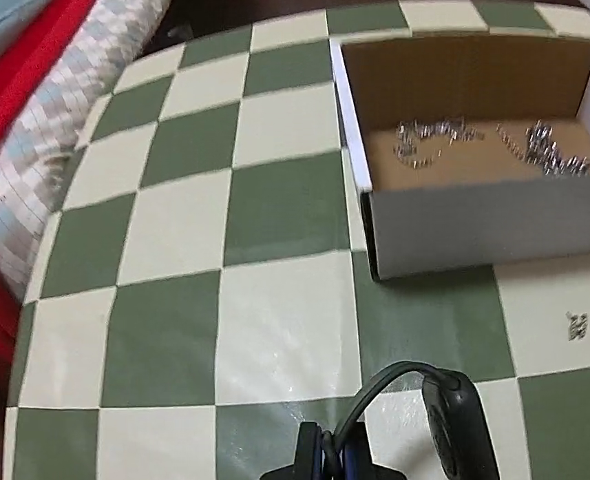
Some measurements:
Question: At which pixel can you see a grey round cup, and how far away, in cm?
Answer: not in the image

Question: distance from camera to the spot at pixel (574,188)? Report lengths in cm.
Answer: 15.3 cm

Question: what is distance of the checked table at pixel (160,337) to the camera
Report lengths in cm.
Answer: 22.5 cm

Question: In this picture, how far from the camera is the spot at pixel (291,160)? Report lengths in cm.
Answer: 27.7 cm

